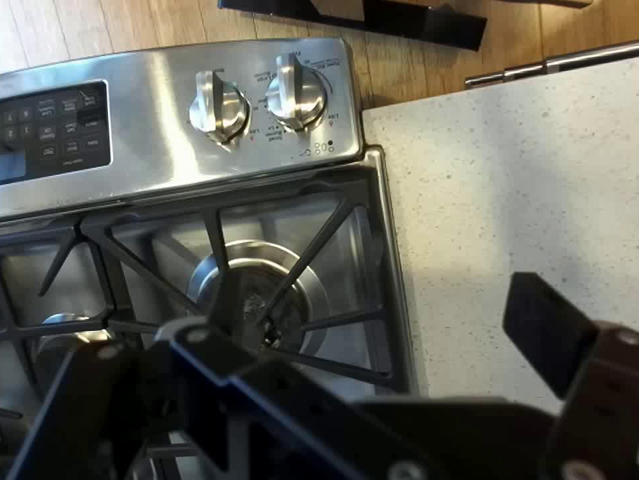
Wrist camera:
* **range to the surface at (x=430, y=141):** 43 centimetres
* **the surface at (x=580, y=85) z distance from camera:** 40 centimetres
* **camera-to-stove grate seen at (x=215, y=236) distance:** 43 centimetres
